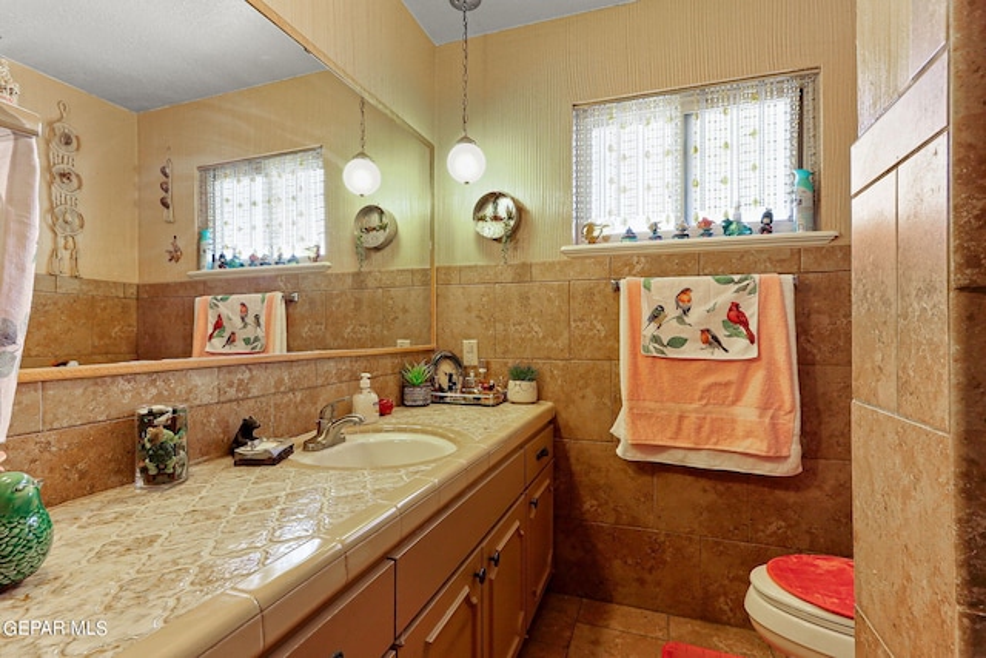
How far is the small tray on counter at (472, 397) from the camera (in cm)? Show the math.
Opposite edges: (431, 399), (505, 398)
Real size: about 31.6 cm
Apparent size = sqrt((505 - 431)^2 + (399 - 398)^2) = 74 px
Focal length: about 450 px
Depth = focal length * real size / apparent size = 450 * 31.6 / 74 = 192.2 cm
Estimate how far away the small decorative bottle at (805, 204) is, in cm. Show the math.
Opposite edges: (804, 168), (805, 231)
Real size: about 23.8 cm
Apparent size = sqrt((805 - 804)^2 + (231 - 168)^2) = 63 px
Depth = focal length * real size / apparent size = 450 * 23.8 / 63 = 170.0 cm
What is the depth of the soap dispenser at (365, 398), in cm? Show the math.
Opposite edges: (364, 372), (366, 423)
Real size: about 17.6 cm
Apparent size = sqrt((366 - 364)^2 + (423 - 372)^2) = 51 px
Depth = focal length * real size / apparent size = 450 * 17.6 / 51 = 155.3 cm
